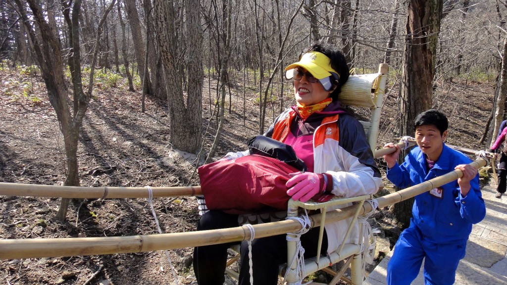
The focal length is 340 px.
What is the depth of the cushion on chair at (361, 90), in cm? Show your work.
Edges: (340, 101), (379, 74)
Actual size: about 30.9 cm
Apparent size = sqrt((379 - 340)^2 + (101 - 74)^2) = 47 px
Distance = focal length * actual size / apparent size = 340 * 30.9 / 47 = 223.5 cm
